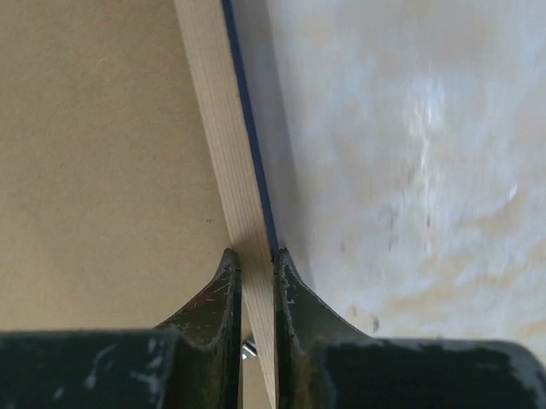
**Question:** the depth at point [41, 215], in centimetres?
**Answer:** 16.4 centimetres

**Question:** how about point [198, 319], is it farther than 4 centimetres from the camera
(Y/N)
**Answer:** Y

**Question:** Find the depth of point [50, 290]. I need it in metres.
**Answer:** 0.177 metres

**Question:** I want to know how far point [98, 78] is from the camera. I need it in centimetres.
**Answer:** 14.1 centimetres

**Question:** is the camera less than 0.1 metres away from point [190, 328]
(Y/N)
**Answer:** Y

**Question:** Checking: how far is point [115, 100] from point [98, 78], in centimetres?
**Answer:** 1.0 centimetres

